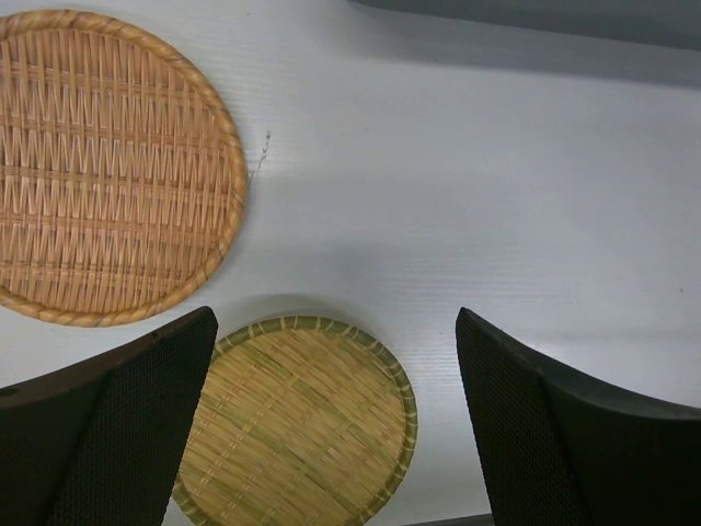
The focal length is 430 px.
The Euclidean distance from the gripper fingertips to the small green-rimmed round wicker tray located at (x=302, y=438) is 20 centimeters.
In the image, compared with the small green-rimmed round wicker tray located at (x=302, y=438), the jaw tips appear higher.
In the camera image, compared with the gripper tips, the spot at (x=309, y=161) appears higher.
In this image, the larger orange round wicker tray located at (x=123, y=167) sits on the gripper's left.
